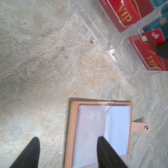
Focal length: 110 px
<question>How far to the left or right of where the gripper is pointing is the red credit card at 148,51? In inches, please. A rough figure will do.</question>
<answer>Right: 6 inches.</answer>
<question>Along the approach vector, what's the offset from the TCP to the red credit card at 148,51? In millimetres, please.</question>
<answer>147 millimetres.</answer>
